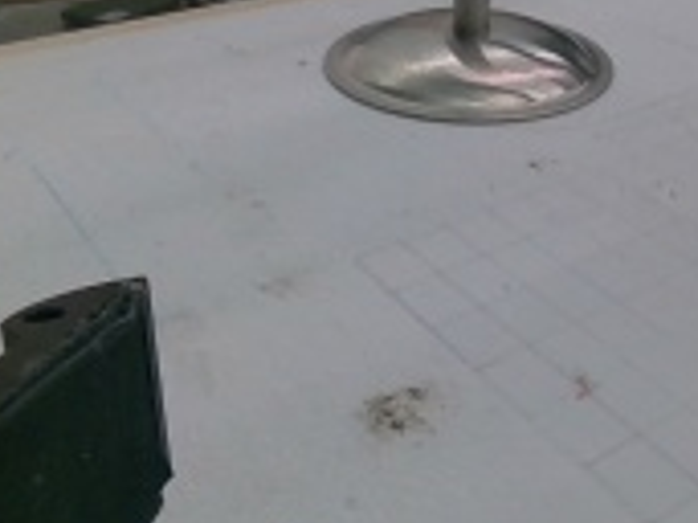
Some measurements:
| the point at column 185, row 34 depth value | 51.4 cm |
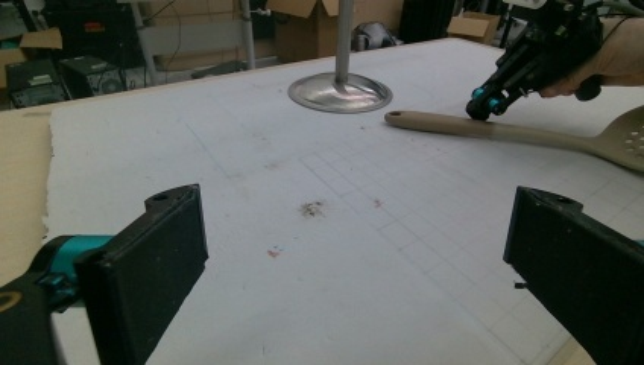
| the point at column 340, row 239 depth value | 24.4 cm |
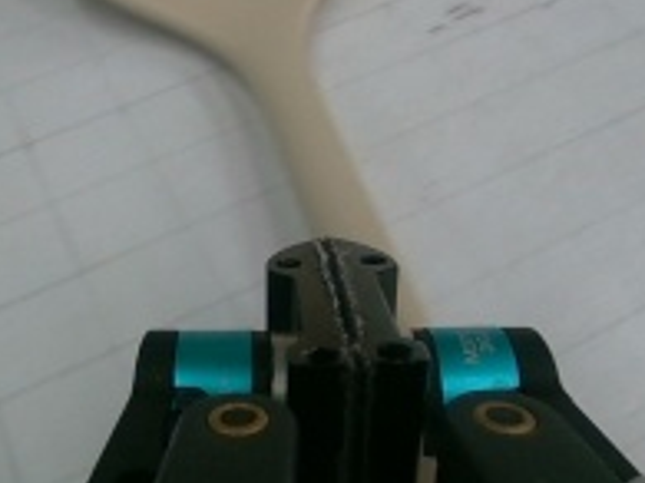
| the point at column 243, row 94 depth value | 17.0 cm |
